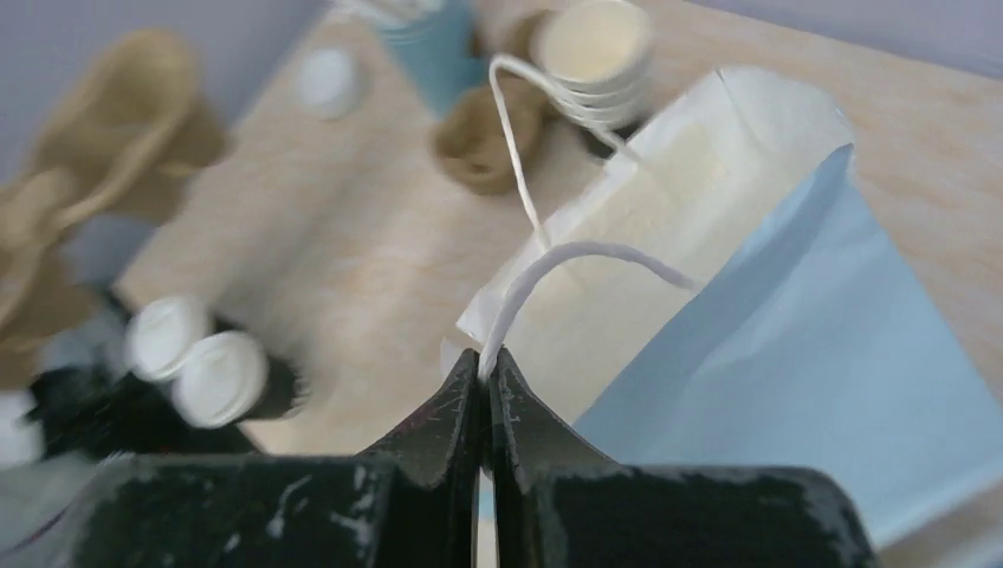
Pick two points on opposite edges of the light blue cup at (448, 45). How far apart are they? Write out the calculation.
Actual span ~ 9.0 cm
Opposite edges: (407, 74), (474, 27)
Span in pixels = sqrt((474 - 407)**2 + (74 - 27)**2) = 82 px
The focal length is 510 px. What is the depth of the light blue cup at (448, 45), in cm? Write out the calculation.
Depth = focal length * actual span / span in pixels = 510 * 9.0 / 82 = 56.0 cm
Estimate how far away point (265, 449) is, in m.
0.582
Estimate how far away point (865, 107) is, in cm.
49.0
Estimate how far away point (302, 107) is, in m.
0.746
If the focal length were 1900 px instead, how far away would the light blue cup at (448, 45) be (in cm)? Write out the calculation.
Depth = focal length * actual span / span in pixels = 1900 * 9.0 / 82 = 208.5 cm
